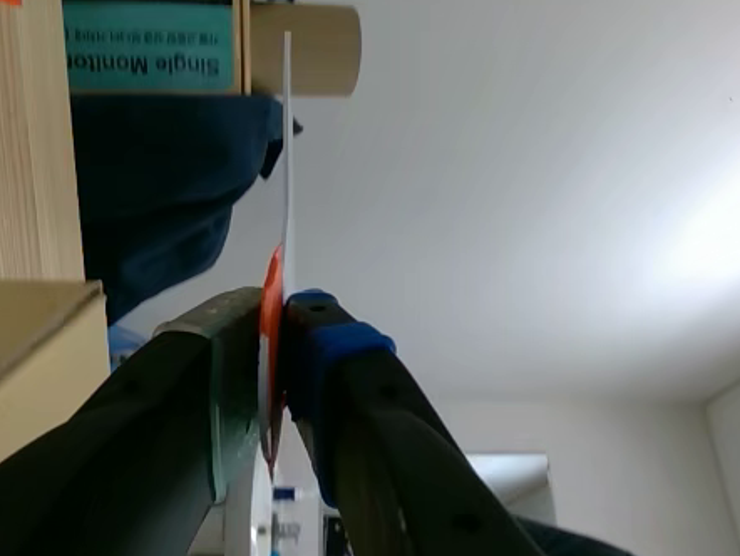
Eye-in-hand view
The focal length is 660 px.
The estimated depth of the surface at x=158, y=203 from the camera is 53.7 centimeters.
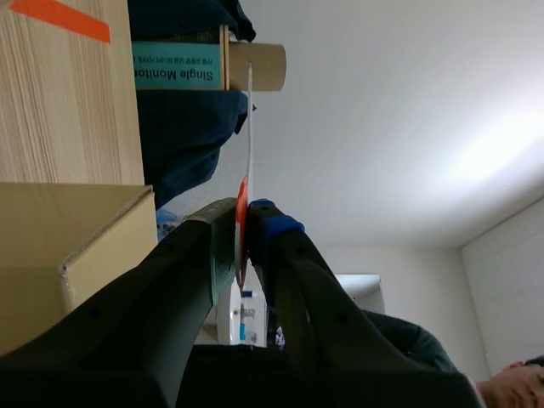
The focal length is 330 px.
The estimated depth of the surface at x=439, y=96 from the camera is 115.9 centimeters.
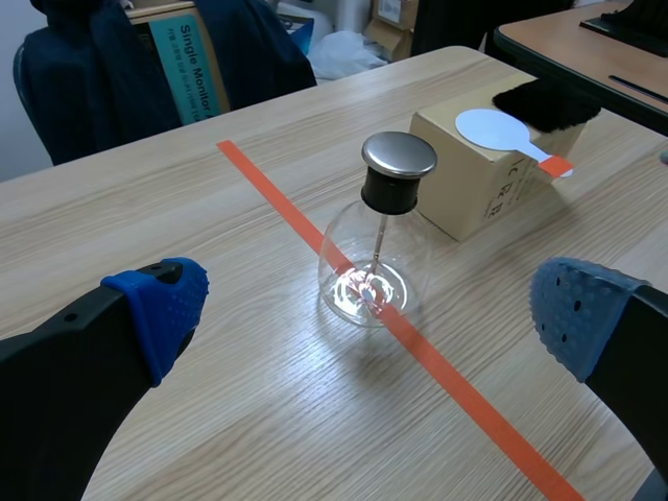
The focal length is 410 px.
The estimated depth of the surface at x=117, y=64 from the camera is 51.8 centimeters.
